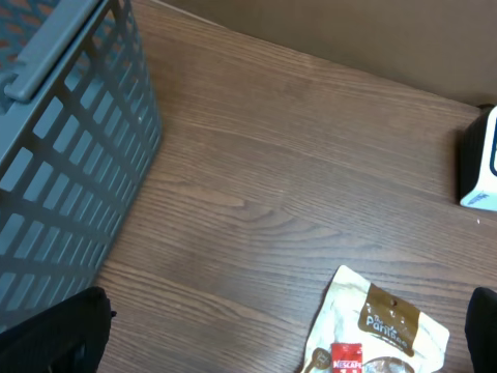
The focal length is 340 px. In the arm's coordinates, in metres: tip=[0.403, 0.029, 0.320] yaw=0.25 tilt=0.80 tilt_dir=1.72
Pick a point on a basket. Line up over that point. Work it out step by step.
Basket: pixel (56, 125)
Spot straight below the gripper: (254, 304)
Offset right in the picture ~ -0.135 m
Offset up in the picture ~ 0.107 m
Picture right, in the arm's axes = (cos(yaw), sin(yaw)) = (cos(0.25), sin(0.25)) = (0.969, 0.247)
Picture up, in the arm's axes = (-sin(yaw), cos(yaw)) = (-0.247, 0.969)
Move = offset right * picture right + offset up * picture up = -0.135 * (0.969, 0.247) + 0.107 * (-0.247, 0.969) = (-0.157, 0.070) m
Goal = tip + move = (0.403, 0.029) + (-0.157, 0.070) = (0.246, 0.099) m
Length of the move = sqrt((-0.157)**2 + 0.070**2) = 0.172 m
Lined up before the move (within 0.02 m)? 0.172 >= 0.02, so no
